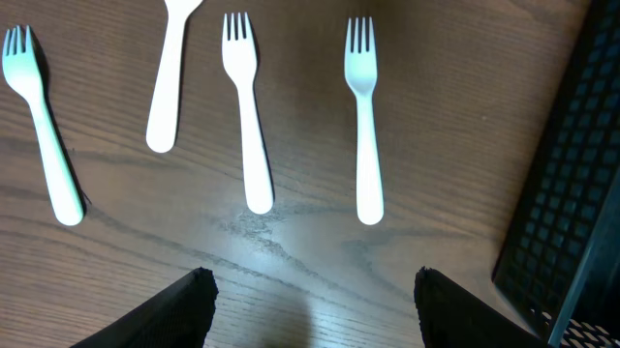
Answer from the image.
Prompt: Is 200 mm more than the distance from the fingertips to the white fork seen at x=20, y=68?
A. Yes
B. No
Response: B

Prompt: Estimate how far the black basket seen at x=556, y=278 sits to the left or right of the gripper tips.
A. right: 161 mm
B. left: 161 mm
Response: A

Prompt: Estimate the distance between the fingertips and the white utensil handle seen at x=369, y=172.
A. 26 mm
B. 174 mm
C. 92 mm
D. 49 mm
Response: B

